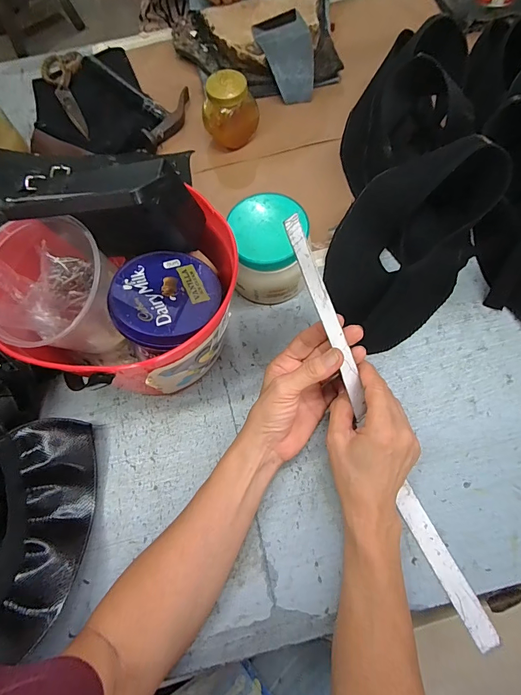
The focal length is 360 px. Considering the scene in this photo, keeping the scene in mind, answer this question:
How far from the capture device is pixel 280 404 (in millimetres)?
333

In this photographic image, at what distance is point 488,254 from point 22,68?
0.81 metres

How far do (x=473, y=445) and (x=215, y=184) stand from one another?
0.47 m

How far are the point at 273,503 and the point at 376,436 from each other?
136 millimetres

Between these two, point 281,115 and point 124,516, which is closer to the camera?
point 124,516

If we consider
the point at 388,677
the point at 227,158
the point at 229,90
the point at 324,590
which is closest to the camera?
the point at 388,677

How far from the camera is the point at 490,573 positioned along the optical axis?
35.2 centimetres

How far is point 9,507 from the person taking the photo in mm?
348

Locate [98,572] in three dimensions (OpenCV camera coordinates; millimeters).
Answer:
(-164, 227, 368)

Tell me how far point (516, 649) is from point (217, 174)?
77.4 cm

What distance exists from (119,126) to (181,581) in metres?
0.60

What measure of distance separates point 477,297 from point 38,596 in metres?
0.56

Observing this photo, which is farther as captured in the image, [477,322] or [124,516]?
[477,322]

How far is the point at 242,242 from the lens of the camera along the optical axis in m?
0.39

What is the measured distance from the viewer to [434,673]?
1.610ft

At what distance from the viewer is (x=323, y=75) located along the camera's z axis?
577 mm

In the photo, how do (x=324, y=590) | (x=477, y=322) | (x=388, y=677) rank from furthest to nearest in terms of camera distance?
(x=477, y=322) → (x=324, y=590) → (x=388, y=677)

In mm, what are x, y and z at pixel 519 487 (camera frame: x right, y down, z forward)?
(268, 145, 377)

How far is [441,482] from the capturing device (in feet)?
1.25

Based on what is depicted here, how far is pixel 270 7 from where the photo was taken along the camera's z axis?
58.2 centimetres

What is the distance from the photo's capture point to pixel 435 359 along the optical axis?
42.8 cm

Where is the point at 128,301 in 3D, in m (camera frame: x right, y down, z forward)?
(-0.110, -0.039, 0.304)

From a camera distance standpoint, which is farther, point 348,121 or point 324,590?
point 348,121
